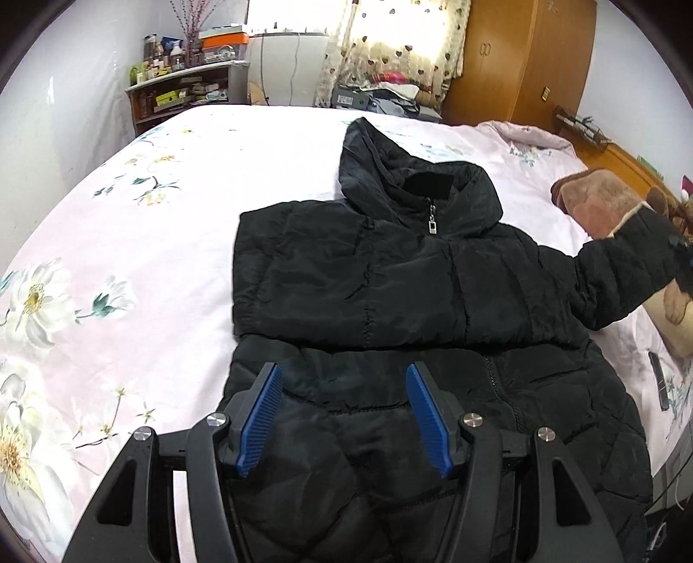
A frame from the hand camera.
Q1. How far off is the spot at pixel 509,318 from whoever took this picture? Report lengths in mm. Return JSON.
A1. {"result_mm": 232}

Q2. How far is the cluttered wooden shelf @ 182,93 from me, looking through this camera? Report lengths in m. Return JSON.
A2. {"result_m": 0.987}

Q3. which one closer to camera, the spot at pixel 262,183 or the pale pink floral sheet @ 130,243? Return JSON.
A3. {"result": "pale pink floral sheet @ 130,243"}

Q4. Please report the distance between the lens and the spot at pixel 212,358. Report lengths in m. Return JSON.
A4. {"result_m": 0.197}

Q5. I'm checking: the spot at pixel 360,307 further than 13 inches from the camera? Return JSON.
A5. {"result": false}

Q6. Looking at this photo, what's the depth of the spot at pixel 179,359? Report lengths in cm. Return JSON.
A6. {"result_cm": 19.0}

